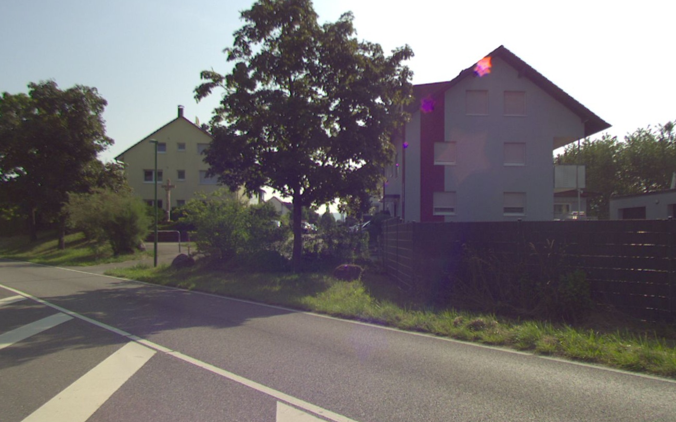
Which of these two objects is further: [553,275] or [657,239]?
[553,275]

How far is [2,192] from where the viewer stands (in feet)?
103

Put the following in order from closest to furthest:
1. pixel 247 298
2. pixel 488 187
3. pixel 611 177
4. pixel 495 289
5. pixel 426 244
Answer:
pixel 495 289 → pixel 426 244 → pixel 247 298 → pixel 488 187 → pixel 611 177

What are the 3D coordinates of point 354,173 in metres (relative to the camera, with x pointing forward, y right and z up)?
(15.37, 0.51, 1.08)

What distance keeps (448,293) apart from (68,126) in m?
32.3

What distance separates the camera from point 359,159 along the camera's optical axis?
14.3 metres

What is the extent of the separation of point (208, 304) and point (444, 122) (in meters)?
19.5

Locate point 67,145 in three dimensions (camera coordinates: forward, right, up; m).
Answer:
(29.48, -14.96, 3.52)

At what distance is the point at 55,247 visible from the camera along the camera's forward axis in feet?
110

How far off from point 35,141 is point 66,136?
5.93 feet

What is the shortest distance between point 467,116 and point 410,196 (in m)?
5.21

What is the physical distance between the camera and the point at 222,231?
17863mm

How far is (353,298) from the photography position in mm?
11805

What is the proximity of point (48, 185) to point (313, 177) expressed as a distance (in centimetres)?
2246

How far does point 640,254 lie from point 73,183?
3082 centimetres

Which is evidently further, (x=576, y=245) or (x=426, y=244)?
(x=426, y=244)

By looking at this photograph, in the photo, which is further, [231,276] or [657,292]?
[231,276]

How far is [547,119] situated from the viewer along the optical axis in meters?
27.6

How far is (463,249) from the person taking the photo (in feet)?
34.6

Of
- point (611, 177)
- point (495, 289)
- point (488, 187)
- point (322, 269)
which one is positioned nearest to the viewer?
point (495, 289)

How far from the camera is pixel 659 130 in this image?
4897 centimetres

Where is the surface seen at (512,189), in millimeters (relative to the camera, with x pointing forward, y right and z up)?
(27341, 9334, 1081)

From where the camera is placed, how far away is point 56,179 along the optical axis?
30345 mm
